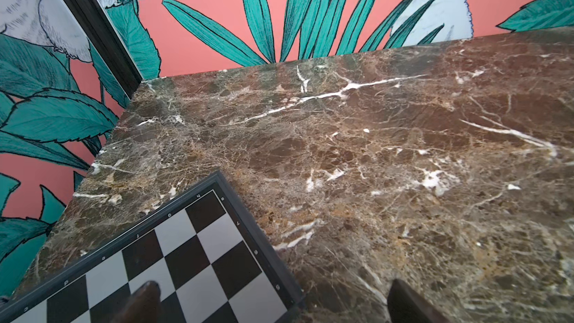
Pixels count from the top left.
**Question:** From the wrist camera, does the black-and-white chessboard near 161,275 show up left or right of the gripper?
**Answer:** left

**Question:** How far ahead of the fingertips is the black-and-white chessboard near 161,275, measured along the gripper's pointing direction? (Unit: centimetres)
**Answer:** 5.5 centimetres

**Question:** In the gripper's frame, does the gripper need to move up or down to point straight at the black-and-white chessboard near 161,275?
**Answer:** down

